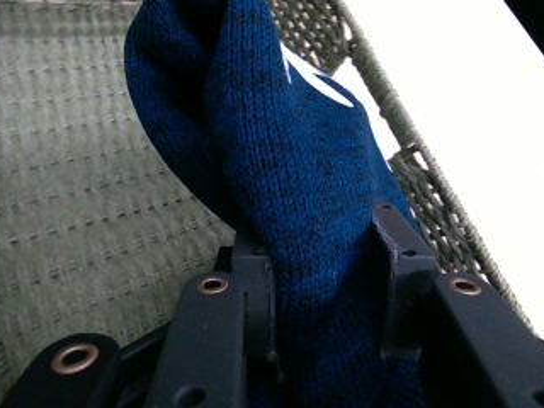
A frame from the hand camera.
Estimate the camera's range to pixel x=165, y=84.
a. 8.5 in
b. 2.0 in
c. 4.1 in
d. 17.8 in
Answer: c
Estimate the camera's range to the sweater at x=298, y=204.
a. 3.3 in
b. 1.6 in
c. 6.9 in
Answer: a
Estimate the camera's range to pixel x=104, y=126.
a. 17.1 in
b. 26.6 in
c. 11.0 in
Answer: c
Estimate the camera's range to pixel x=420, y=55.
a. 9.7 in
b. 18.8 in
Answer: b
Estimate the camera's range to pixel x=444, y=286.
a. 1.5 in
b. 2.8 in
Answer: b
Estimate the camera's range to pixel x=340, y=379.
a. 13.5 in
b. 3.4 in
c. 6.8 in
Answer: b
